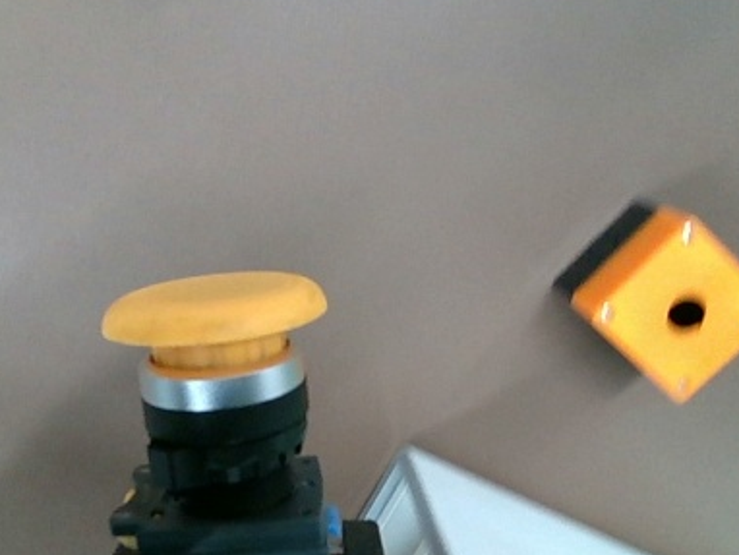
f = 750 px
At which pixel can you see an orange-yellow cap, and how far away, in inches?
(215,312), 4.8 in

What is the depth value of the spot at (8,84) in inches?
15.8 in.

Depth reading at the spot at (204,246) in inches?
17.3 in.

